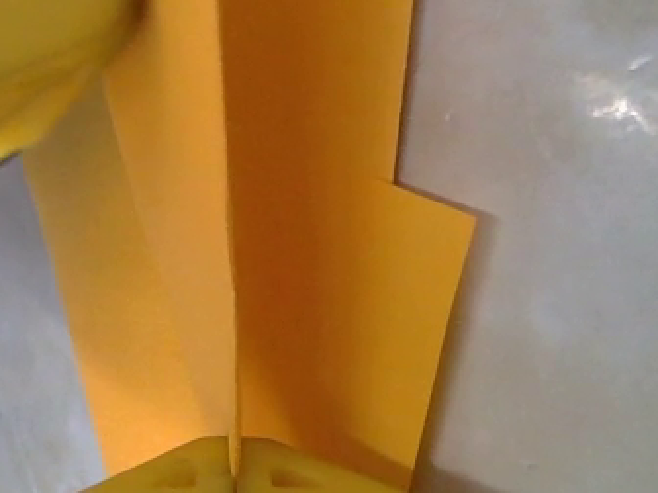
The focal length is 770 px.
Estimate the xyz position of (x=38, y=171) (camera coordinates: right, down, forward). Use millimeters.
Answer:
(-55, -14, 141)

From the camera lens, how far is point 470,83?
0.080m

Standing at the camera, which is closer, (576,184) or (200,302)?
(576,184)

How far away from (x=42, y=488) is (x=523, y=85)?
12.5 centimetres

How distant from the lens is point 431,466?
8.6cm

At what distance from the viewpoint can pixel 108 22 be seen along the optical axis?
0.077 m

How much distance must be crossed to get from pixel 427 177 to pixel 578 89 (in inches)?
0.72

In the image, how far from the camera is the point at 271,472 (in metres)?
0.083

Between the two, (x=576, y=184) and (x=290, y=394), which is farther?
(x=290, y=394)

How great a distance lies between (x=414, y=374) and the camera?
0.085 m

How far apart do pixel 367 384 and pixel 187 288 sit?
31 millimetres

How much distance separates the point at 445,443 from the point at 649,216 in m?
0.032

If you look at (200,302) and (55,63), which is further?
(200,302)

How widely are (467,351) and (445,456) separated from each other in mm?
12

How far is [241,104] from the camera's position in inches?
3.48

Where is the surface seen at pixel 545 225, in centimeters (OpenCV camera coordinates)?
(2.0, -0.2, 7.6)

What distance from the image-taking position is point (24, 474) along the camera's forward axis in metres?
0.157

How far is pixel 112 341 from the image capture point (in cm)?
12.6

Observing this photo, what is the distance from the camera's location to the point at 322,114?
86 mm

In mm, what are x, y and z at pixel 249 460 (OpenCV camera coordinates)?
(-9, 23, 84)

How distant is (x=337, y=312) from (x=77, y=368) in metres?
0.071
